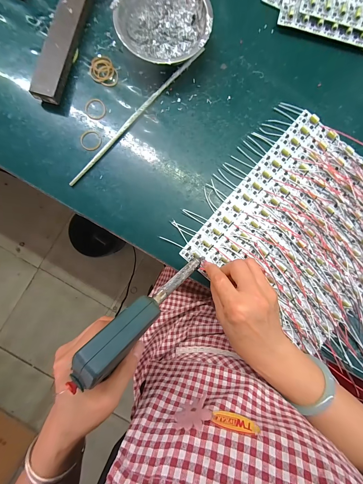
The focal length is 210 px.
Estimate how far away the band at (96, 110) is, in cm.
30.9
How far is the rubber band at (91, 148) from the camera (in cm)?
30.7
